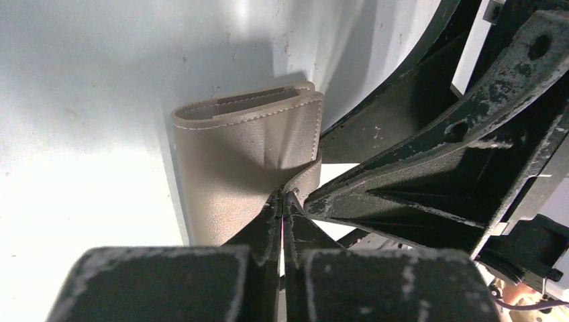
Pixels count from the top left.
Need to know the nearer one: the point at (x=342, y=168) or the point at (x=126, y=200).
Answer:
The point at (x=126, y=200)
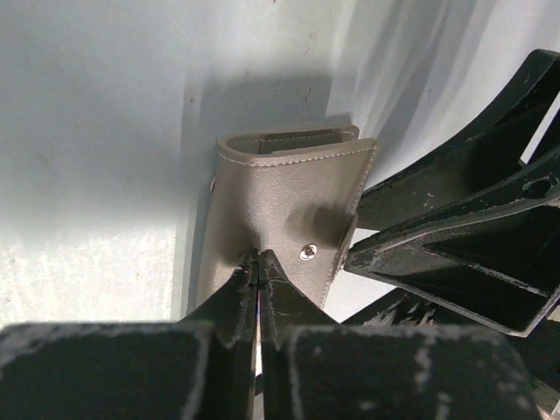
Need to know the nearer one: the point at (x=227, y=193) or the point at (x=482, y=115).
Answer:
The point at (x=227, y=193)
